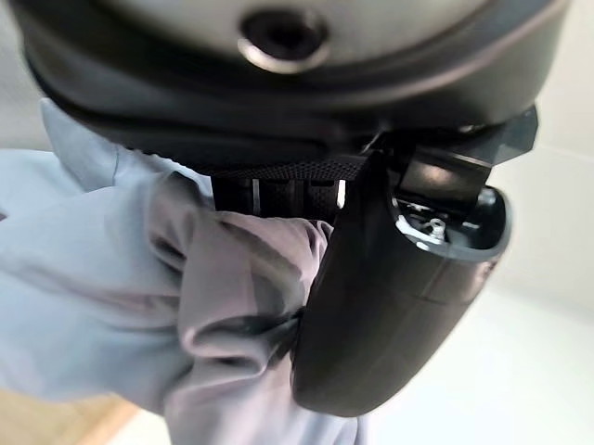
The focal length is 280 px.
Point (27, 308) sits 107 mm from the camera.
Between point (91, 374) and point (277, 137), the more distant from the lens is point (91, 374).
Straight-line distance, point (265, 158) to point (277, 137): 12 mm.
